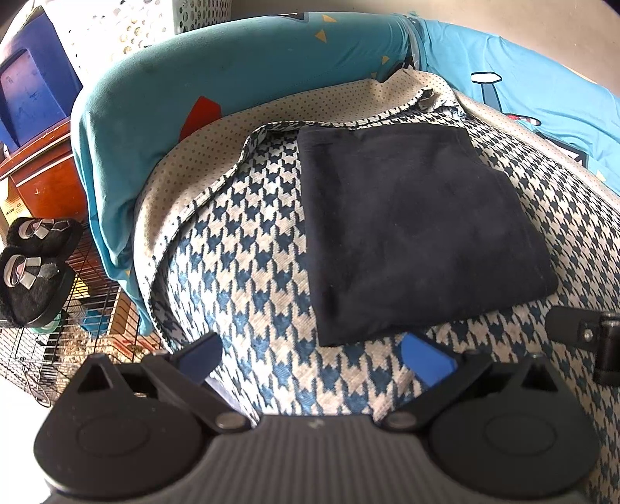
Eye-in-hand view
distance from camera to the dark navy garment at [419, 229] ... 19.4 cm.
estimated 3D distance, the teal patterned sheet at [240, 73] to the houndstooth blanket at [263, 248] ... 20.9 cm.
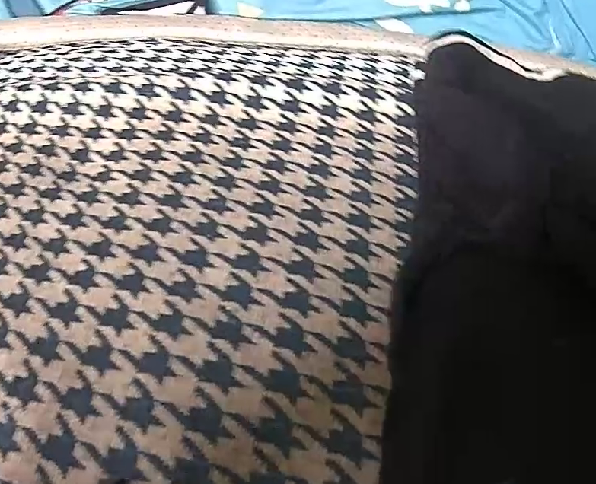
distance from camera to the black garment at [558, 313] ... 22.9 cm.
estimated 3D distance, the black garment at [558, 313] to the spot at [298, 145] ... 18.5 cm.
